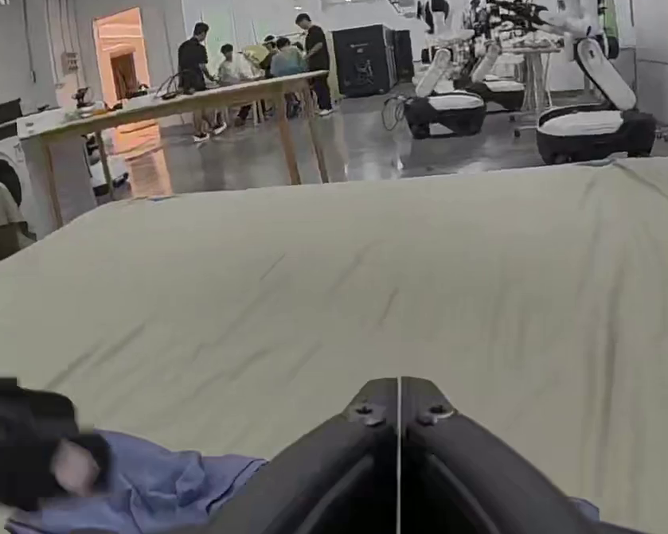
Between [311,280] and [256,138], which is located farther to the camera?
[256,138]

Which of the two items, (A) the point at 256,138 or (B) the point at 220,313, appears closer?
(B) the point at 220,313

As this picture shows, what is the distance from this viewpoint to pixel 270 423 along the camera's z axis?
42.6 cm

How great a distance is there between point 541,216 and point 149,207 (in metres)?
1.078

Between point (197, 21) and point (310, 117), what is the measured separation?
543.8 centimetres

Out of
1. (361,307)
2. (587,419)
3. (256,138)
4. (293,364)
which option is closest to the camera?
(587,419)

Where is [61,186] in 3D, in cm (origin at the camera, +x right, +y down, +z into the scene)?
(-174.8, -43.8, 254.3)

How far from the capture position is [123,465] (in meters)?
0.369

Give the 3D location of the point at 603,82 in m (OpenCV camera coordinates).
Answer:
(1.503, -1.007, 2.067)

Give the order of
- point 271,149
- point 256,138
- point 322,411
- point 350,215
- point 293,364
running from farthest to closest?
point 256,138, point 271,149, point 350,215, point 293,364, point 322,411

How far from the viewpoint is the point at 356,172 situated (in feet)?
10.682

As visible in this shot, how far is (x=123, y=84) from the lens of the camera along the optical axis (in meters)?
7.155

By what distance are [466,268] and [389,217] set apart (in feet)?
0.950

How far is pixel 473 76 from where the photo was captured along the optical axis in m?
4.418

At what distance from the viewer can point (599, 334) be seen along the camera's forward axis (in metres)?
0.436

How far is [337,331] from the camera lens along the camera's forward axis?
1.827ft

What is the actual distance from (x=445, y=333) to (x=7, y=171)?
2937 mm

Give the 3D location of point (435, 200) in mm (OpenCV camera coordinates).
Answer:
(215, -139, 937)

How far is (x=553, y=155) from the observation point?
2291 millimetres

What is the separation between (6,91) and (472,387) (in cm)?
840.6

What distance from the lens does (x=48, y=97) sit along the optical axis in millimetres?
6447

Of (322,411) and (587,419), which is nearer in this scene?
(587,419)

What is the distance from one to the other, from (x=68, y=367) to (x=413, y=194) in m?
0.778
